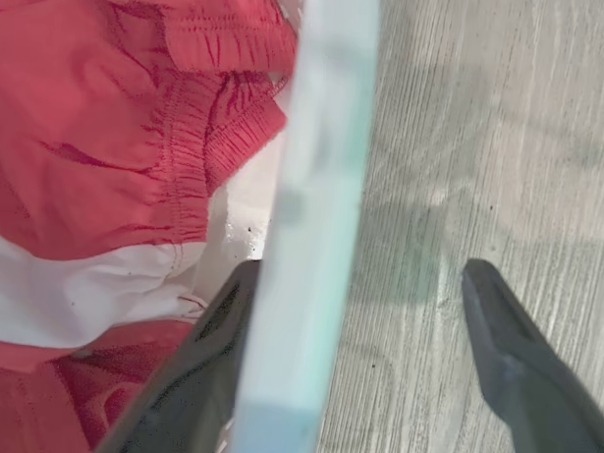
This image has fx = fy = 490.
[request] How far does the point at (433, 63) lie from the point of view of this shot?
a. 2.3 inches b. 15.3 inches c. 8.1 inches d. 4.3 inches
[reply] c. 8.1 inches
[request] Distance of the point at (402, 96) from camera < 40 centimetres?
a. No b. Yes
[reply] b. Yes
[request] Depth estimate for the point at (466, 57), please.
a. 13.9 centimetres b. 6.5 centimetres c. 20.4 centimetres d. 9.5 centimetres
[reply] c. 20.4 centimetres
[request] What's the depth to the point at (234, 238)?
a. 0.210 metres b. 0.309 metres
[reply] a. 0.210 metres
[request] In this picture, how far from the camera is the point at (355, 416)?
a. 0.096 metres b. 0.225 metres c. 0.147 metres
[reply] b. 0.225 metres
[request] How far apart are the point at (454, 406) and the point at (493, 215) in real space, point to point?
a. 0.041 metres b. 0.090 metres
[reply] b. 0.090 metres
